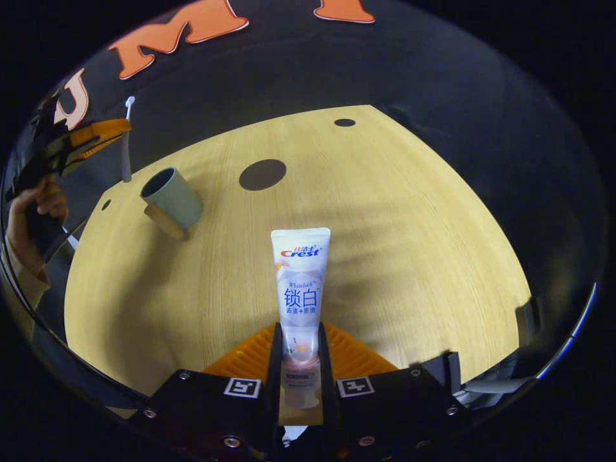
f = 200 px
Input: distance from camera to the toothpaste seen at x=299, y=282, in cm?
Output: 11.4
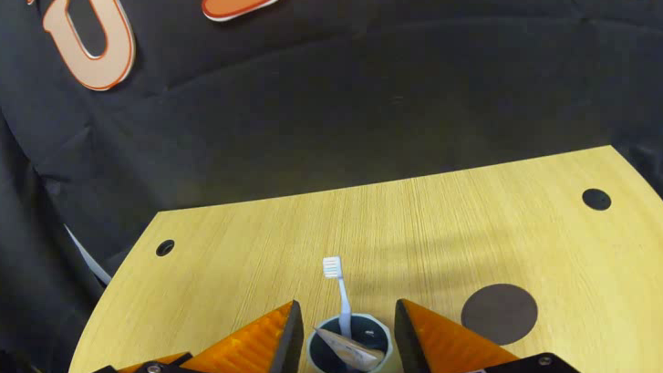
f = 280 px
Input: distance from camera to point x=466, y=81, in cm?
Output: 28.4
